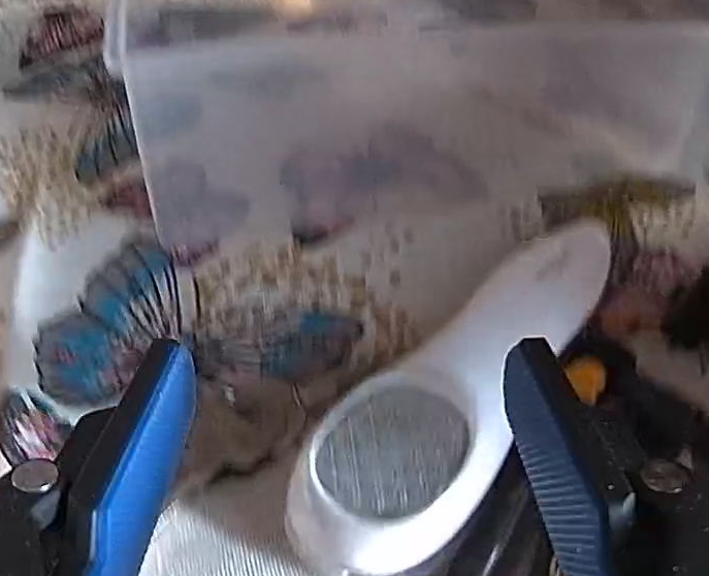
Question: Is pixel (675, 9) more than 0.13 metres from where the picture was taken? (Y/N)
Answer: Y

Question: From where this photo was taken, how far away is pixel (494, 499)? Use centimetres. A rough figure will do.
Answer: ~14 centimetres

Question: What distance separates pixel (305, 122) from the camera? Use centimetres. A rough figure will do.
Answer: ~18 centimetres

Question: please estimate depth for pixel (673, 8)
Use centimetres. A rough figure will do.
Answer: ~26 centimetres

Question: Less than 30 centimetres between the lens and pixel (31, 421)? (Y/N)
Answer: Y

